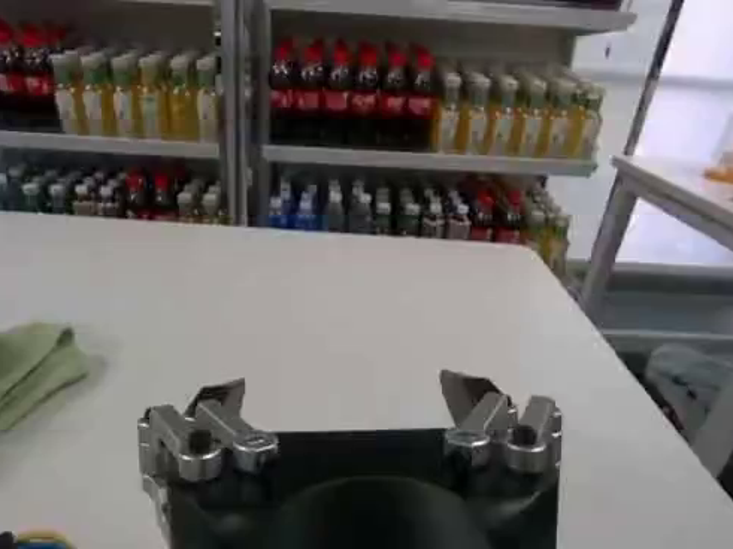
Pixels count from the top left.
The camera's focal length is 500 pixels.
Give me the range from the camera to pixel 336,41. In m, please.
approx. 1.428 meters

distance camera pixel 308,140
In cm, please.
approx. 130.8 centimeters

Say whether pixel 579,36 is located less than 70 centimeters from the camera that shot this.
no

